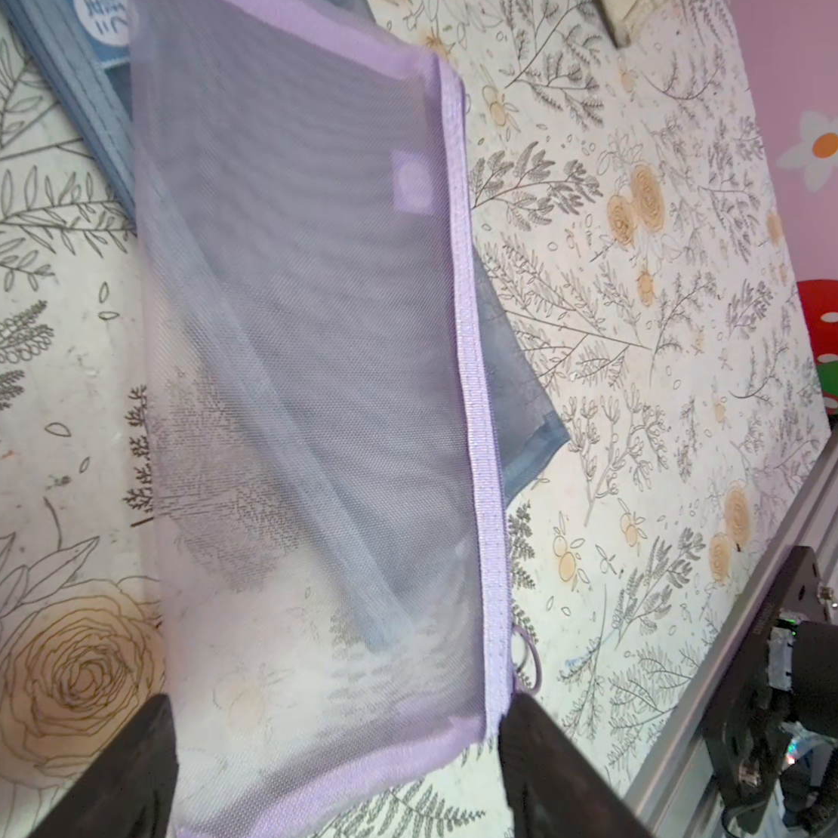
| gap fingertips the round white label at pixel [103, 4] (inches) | 6.7 |
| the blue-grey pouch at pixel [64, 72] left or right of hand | left |
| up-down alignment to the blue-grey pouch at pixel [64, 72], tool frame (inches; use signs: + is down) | -4.1 |
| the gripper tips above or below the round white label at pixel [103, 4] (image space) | below |
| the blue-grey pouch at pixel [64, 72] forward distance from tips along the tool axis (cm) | 8.7 |
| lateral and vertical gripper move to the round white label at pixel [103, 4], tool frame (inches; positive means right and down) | -2.5, -4.7 |
